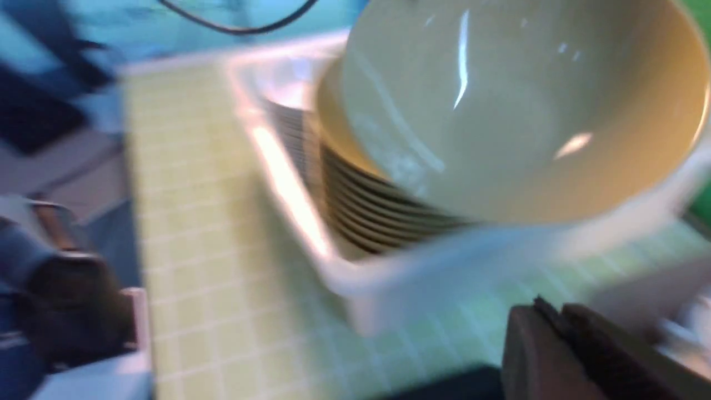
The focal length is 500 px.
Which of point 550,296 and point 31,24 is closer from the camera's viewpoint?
point 550,296

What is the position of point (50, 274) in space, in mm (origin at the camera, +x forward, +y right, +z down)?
(410, -255, 53)

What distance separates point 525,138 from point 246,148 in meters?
0.467

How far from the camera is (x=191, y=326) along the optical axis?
51.7cm

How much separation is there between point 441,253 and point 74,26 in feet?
2.635

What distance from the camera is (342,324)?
52.5cm

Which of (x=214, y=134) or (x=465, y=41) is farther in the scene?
(x=214, y=134)

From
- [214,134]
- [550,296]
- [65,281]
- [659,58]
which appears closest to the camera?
[659,58]

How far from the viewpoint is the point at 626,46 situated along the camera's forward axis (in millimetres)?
342

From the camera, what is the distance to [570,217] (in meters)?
0.298

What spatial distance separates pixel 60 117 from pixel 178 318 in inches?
24.93

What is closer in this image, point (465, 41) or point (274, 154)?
point (465, 41)

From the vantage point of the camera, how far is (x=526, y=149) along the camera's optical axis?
0.363m

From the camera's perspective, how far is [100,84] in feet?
3.093

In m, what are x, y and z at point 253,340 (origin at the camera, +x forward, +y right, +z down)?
(0.506, -0.112, 0.132)

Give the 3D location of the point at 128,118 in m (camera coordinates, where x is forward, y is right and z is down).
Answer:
(0.791, -0.371, -0.143)

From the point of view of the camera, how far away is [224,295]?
1.788ft

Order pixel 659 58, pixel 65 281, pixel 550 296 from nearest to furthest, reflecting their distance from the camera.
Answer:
pixel 659 58 → pixel 65 281 → pixel 550 296

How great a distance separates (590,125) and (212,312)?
1.307 ft

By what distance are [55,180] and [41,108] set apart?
16.3 cm

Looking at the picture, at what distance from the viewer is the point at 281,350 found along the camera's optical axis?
1.636 ft

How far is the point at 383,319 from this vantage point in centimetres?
50.2

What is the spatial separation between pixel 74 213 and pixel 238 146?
299 mm
